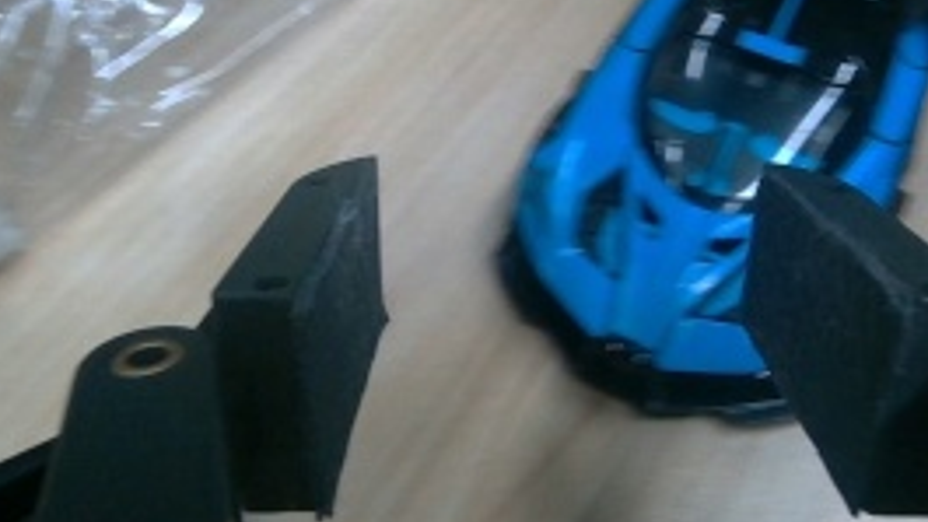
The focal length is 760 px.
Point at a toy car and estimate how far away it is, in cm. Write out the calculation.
Position in the image: (768, 64)
Opposite edges: (621, 33), (898, 183)
Span in the image = √((898 - 621)² + (183 - 33)²) = 315 px
Real span ≈ 6.2 cm
Depth = focal length · real span / span in the image = 760 · 6.2 / 315 = 15.0 cm
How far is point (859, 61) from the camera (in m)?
0.154
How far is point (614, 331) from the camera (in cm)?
13.2
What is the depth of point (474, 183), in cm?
17.1
